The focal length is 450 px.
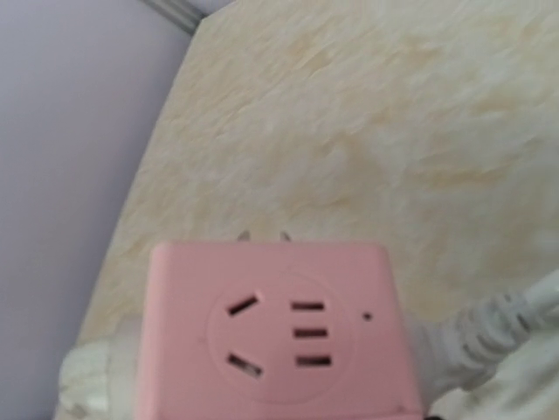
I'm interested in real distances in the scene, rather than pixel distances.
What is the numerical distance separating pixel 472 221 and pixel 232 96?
1.151ft

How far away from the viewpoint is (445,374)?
0.319 feet

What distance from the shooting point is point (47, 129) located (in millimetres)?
601

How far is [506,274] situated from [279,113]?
28.0 cm

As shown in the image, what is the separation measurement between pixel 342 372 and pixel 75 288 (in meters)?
0.63

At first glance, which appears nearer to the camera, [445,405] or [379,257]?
[379,257]

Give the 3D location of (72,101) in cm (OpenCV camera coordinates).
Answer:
(-30.4, -16.4, 62.5)

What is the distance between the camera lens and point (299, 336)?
90mm

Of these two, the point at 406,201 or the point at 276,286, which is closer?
the point at 276,286

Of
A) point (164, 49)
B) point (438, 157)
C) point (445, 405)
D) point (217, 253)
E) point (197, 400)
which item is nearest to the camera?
point (197, 400)

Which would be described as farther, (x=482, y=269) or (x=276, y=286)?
(x=482, y=269)

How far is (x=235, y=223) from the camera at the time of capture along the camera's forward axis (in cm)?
42.1

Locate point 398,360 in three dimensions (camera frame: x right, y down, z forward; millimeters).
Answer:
(26, 31, 88)

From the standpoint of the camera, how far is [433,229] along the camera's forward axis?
269mm

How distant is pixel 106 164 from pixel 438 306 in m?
0.56

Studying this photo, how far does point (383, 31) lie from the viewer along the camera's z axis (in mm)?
373

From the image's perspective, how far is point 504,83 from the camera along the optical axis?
0.27 m

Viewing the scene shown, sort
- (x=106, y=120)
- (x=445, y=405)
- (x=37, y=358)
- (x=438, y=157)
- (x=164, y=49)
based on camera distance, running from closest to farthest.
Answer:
(x=445, y=405)
(x=438, y=157)
(x=37, y=358)
(x=106, y=120)
(x=164, y=49)

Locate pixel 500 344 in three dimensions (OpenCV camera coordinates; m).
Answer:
(0.055, 0.033, 0.099)

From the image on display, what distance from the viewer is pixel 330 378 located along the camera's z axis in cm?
8.4

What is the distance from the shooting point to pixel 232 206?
0.43 metres

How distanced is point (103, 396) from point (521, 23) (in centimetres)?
32.4

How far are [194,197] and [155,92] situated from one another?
304 mm
